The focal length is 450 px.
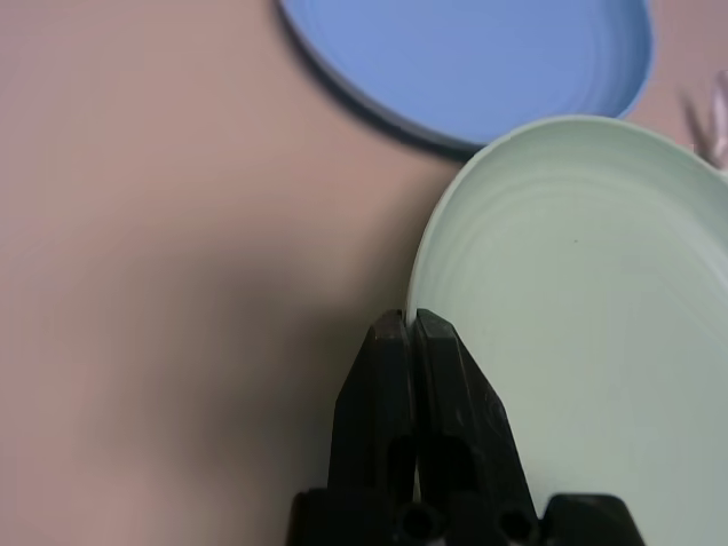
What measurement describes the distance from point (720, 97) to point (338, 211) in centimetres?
24.4

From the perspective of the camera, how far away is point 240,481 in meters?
0.139

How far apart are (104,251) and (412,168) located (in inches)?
4.80

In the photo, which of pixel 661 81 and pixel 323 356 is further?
pixel 661 81

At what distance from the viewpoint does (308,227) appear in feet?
0.565

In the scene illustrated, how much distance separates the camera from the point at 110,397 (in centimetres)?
13.8

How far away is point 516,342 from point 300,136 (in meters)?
0.116

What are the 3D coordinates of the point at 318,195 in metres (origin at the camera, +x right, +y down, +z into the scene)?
(-0.018, -0.031, 0.178)

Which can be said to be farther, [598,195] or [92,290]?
[598,195]

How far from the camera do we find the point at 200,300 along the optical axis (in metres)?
0.154

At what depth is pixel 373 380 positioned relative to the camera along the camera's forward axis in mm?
88

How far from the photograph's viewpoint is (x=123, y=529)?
0.419ft

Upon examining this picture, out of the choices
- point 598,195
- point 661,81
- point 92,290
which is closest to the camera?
point 92,290

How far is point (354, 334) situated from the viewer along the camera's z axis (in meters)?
0.162

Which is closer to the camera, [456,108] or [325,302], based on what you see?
[325,302]

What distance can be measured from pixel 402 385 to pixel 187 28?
0.599 ft

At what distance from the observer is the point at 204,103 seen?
18.0 centimetres

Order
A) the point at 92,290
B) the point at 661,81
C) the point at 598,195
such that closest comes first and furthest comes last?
the point at 92,290 → the point at 598,195 → the point at 661,81

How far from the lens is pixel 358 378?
92mm

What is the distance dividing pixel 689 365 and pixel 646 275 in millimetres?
36

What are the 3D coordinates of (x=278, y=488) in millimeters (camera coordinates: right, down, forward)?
(-27, 68, 140)

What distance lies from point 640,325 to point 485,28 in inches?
6.32

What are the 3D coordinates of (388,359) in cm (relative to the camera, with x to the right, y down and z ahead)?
(0.5, 1.8, 9.2)
